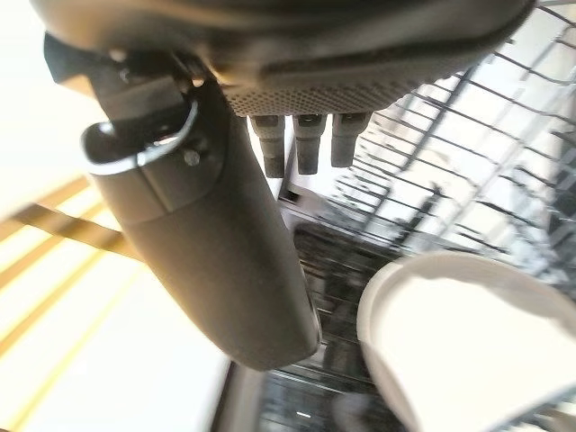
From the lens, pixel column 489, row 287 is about 0.297 m away.
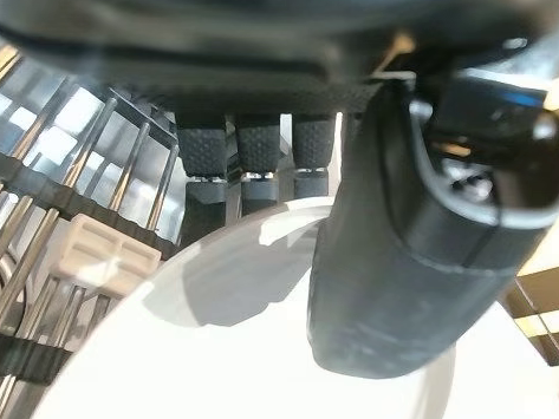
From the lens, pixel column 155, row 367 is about 0.109 m away.
